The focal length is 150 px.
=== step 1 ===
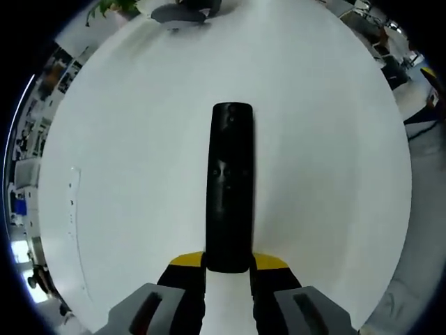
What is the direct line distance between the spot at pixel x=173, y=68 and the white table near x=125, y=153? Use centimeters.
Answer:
13.0 centimeters
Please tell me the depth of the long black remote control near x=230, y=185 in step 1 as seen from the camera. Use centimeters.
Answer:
11.0 centimeters
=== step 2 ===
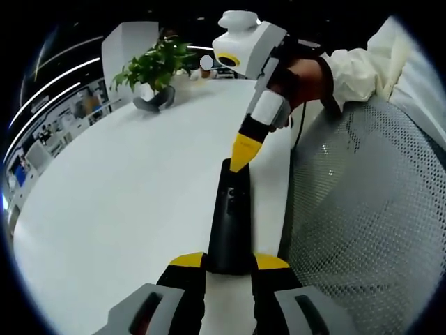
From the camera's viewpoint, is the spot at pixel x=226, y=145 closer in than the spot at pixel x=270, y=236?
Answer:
No
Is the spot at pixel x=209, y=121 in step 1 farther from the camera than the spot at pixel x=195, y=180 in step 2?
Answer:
No
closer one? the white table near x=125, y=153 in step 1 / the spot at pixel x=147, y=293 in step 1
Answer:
The spot at pixel x=147, y=293 in step 1
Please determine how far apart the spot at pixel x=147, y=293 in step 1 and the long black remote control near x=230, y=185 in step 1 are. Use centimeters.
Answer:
9.0 centimeters
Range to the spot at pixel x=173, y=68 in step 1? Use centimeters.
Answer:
14.9 centimeters
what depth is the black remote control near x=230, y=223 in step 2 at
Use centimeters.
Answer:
12.8 centimeters
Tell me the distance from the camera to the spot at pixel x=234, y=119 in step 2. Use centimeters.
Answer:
34.9 centimeters
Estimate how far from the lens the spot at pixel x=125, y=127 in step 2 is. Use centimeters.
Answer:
39.0 centimeters
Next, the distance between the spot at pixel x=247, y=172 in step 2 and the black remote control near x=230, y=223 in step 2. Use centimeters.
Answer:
7.6 centimeters
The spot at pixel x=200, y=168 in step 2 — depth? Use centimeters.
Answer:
21.3 centimeters
